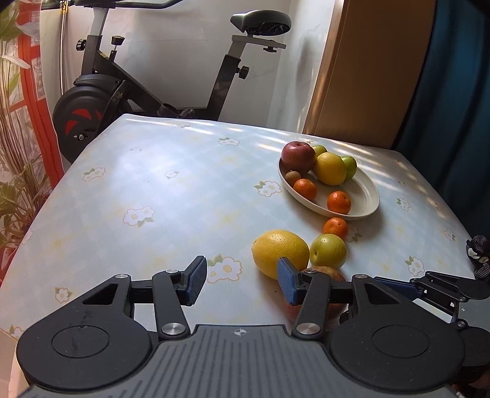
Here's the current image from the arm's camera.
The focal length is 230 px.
will need to grip the large red-brown apple near (298, 156), how wide is it
(A) 3.3 cm
(B) 1.9 cm
(C) 10.0 cm
(D) 5.8 cm
(D)
I need the actual distance from the large red-brown apple near (298, 156) to the cream plate near (361, 189), not the on-screen one.
(A) 26.3 cm
(B) 45.6 cm
(C) 15.2 cm
(C)
